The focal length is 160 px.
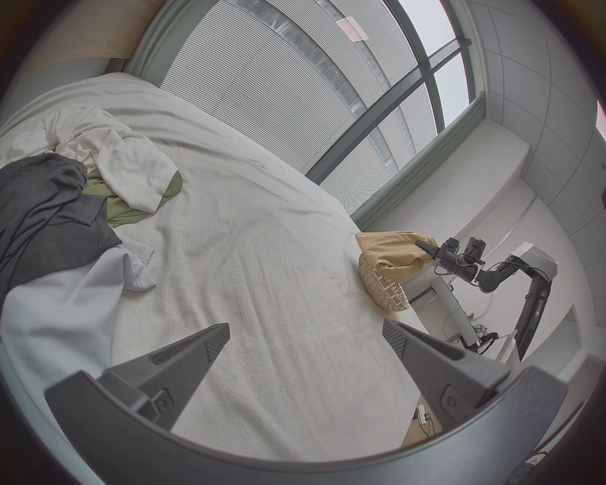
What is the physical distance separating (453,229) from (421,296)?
100.6 centimetres

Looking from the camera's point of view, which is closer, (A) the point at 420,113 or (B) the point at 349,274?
(B) the point at 349,274

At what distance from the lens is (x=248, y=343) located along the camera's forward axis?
0.177 metres

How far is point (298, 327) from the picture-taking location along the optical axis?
0.248 m

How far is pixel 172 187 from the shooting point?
0.223m

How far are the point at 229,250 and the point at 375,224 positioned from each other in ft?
6.732

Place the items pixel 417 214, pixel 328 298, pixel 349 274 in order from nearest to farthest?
pixel 328 298 → pixel 349 274 → pixel 417 214

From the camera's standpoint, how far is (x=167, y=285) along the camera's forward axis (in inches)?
5.93

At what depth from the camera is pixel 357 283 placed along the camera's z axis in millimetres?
522

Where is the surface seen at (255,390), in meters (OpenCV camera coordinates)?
(-0.052, 0.164, 0.139)

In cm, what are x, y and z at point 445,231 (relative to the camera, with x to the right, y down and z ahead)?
(162.4, -12.3, 148.4)

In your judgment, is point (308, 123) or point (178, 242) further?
point (308, 123)

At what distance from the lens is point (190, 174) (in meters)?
0.287

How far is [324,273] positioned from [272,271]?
16.9 centimetres

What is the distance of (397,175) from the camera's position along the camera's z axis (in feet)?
5.180

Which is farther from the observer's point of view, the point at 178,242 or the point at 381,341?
the point at 381,341

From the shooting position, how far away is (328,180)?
144.7 cm

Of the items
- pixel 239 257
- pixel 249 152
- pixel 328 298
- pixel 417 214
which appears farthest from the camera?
pixel 417 214

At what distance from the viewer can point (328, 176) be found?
4.660 ft

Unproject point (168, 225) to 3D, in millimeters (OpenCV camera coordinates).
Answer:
(-193, -24, 194)

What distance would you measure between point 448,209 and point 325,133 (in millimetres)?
1614

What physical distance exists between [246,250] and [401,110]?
1.754 meters

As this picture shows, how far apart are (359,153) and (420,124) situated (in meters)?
0.811
